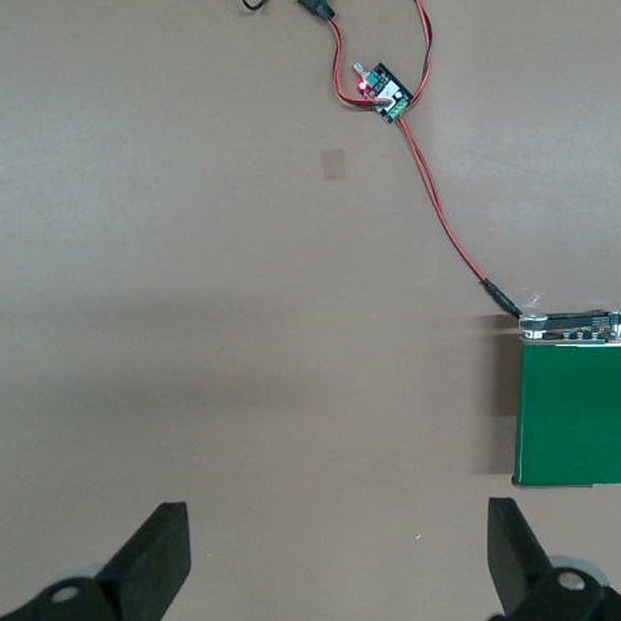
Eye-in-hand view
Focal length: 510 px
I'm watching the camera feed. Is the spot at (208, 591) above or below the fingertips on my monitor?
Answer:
Below.
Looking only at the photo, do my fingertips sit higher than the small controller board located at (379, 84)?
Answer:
No.
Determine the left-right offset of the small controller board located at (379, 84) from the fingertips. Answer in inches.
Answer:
0.6 inches to the right.
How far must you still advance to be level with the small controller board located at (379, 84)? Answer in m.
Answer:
0.362 meters.
